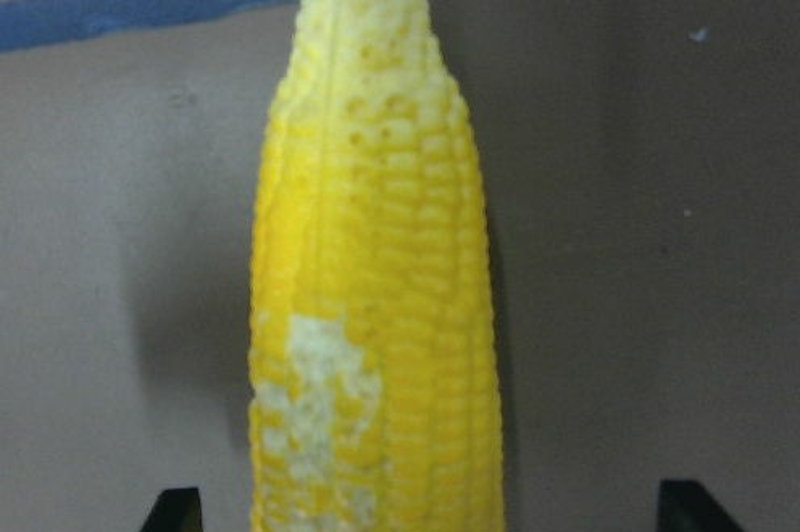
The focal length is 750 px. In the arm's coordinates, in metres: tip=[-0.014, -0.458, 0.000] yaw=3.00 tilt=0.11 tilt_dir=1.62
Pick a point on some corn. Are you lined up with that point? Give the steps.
Corn: at (378, 521)
Spot straight below the gripper: (423, 502)
Gap right in the picture ~ -0.011 m
Gap up in the picture ~ 0.018 m, ignoring height (the point only appears below the landing spot because of the viewpoint)
Picture right, in the arm's axes = (cos(yaw), sin(yaw)) = (cos(3.00), sin(3.00)) = (-0.990, 0.141)
Picture up, in the arm's axes = (-sin(yaw), cos(yaw)) = (-0.141, -0.990)
Move = gap right * picture right + gap up * picture up = -0.011 * (-0.990, 0.141) + 0.018 * (-0.141, -0.990) = (0.008, -0.019) m
New position = tip + move = (-0.014, -0.458) + (0.008, -0.019) = (-0.006, -0.477) m
Distance to move = sqrt(0.008**2 + (-0.019)**2) = 0.021 m
Lined up (within 0.02 m)? 0.021 >= 0.02, so no
